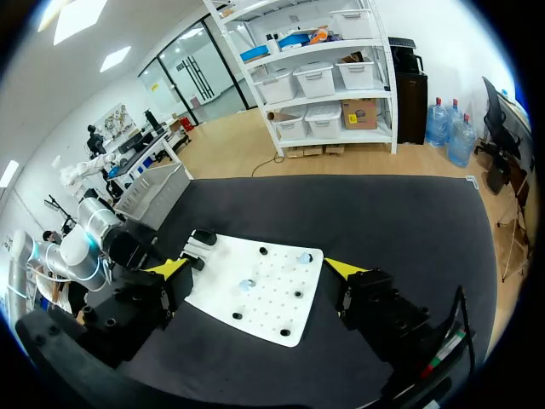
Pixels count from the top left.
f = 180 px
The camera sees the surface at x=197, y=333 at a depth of 0.24 m.
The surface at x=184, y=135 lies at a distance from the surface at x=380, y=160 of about 3.59 m.
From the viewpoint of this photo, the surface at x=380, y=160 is 1.29 m away.
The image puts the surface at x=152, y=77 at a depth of 3.27 m.
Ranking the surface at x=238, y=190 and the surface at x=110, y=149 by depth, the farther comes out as the surface at x=110, y=149.
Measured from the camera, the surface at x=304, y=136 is 1.59 m away.
